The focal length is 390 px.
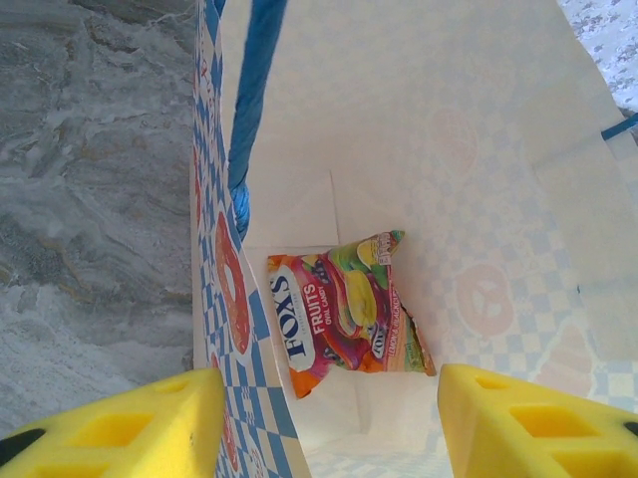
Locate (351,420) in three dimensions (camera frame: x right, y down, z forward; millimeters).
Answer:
(27, 176, 378)

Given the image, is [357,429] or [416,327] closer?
[416,327]

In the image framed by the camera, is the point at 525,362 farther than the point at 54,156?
No

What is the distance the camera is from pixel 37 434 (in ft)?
0.20

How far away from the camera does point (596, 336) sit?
0.21m

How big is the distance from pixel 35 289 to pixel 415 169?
32.6 centimetres

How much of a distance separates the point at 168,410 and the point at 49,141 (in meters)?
0.38

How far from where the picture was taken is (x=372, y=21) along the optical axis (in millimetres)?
227

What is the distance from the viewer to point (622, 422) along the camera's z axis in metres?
0.06

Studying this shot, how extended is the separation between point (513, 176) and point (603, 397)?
0.14 metres

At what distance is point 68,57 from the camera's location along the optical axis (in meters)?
0.38

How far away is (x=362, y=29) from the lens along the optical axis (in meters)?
0.23

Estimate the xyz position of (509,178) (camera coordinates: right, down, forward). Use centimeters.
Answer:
(12.0, -3.9, 25.0)

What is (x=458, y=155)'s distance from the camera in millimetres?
283

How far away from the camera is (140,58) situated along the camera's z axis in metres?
0.40

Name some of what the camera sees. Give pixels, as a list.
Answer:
- checkered wall [214, 299]

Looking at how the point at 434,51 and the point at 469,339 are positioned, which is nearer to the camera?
the point at 434,51

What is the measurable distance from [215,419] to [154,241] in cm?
30.5
